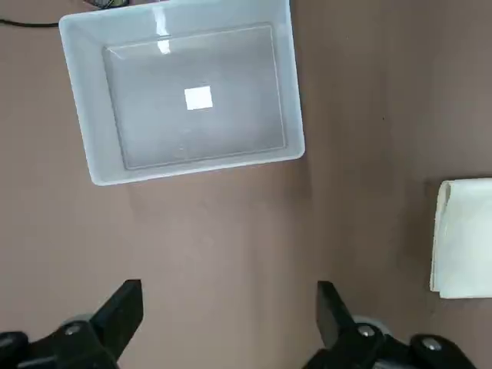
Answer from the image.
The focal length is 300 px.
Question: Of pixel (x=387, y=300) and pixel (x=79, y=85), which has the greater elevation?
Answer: pixel (x=79, y=85)

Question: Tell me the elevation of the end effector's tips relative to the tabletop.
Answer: 39 cm

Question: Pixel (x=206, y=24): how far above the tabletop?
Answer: 2 cm

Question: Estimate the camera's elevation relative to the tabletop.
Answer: 54 cm

